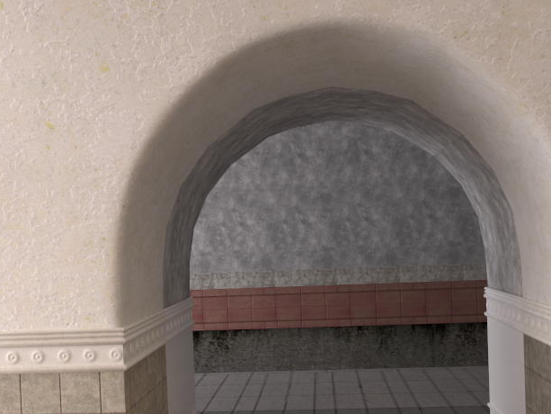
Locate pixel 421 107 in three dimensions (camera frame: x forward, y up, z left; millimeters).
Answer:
(6047, 738, -1086)

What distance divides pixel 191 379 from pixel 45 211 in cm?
294

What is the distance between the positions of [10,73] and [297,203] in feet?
27.8

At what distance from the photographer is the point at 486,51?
4.30 m

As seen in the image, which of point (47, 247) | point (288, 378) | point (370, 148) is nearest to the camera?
point (47, 247)

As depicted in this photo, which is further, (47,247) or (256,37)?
(47,247)

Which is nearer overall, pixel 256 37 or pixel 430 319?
pixel 256 37

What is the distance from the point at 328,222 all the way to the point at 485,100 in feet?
26.2

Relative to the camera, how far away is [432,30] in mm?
4255

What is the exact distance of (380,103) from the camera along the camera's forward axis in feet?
21.3

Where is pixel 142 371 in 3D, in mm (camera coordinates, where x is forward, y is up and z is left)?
(5236, -1093, 887)

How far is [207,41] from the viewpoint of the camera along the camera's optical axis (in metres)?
4.31

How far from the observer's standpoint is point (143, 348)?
17.3ft

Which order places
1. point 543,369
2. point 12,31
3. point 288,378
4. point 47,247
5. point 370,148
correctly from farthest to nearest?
point 370,148, point 288,378, point 543,369, point 47,247, point 12,31

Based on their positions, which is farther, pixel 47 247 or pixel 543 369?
pixel 543 369

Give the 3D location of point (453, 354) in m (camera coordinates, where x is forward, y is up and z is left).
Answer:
(12.78, -2.37, -2.86)

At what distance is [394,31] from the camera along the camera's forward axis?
14.2 feet

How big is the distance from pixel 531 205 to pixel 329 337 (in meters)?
7.86

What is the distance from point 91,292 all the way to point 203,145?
160 cm

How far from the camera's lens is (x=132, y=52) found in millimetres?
4350

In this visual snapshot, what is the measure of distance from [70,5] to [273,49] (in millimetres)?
1126

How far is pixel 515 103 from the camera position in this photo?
14.6 feet

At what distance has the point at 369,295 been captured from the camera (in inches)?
504
